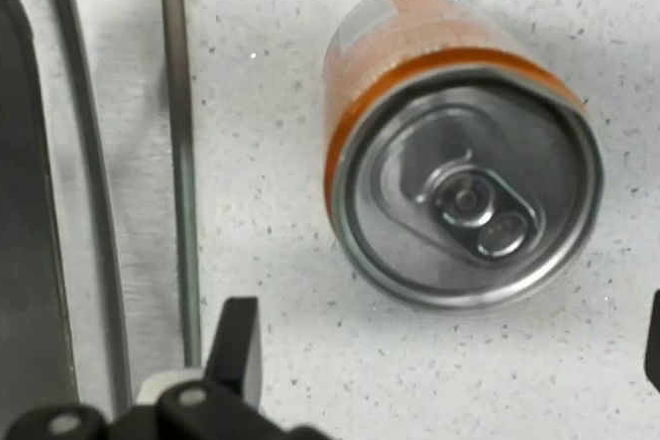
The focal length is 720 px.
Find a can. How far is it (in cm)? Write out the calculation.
Location: (463, 161)
Opposite edges: (326, 146), (596, 146)
Size in the image = 596 - 326 = 270 px
Actual size: about 5.2 cm
Distance from the camera = focal length * actual size / size in the image = 720 * 5.2 / 270 = 13.9 cm
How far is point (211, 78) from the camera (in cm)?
23.6
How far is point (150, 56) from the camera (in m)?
0.230
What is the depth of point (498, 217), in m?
0.145
